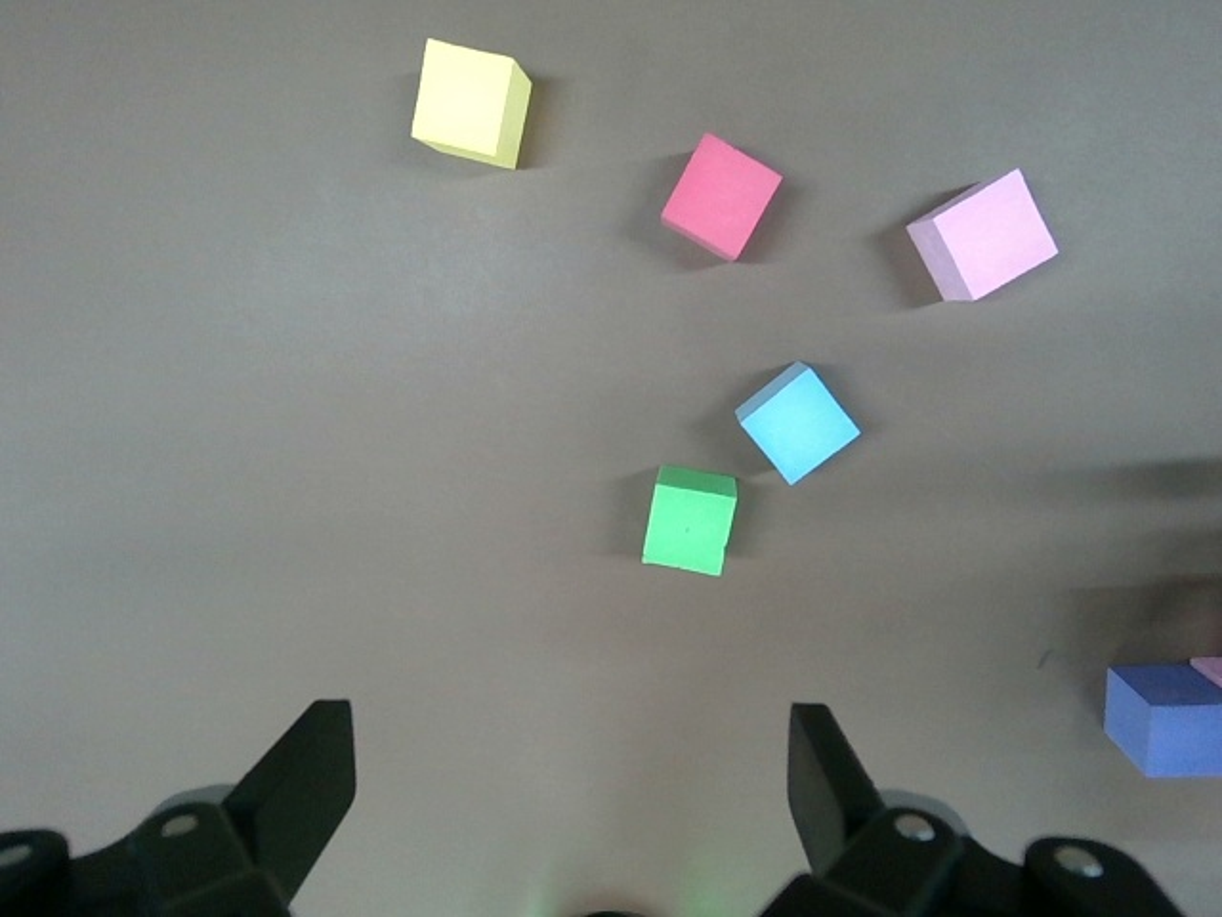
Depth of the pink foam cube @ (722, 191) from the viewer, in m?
0.489 m from the camera.
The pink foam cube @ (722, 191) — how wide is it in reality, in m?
I'd estimate 0.058 m.
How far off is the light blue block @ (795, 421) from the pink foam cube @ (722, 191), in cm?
They're about 16.2 cm apart.
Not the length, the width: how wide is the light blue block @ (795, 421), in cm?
My estimate is 6.0 cm.
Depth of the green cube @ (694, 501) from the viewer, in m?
Approximately 0.537 m.
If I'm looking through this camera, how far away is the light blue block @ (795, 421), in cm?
Looks like 51.8 cm.
